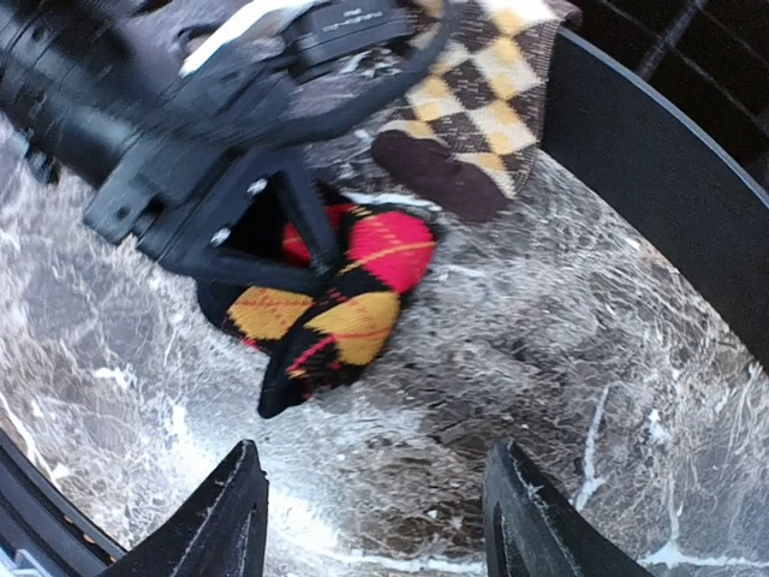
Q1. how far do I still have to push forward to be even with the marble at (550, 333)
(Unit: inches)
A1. 3.5

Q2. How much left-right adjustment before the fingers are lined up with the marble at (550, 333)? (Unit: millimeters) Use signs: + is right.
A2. 81

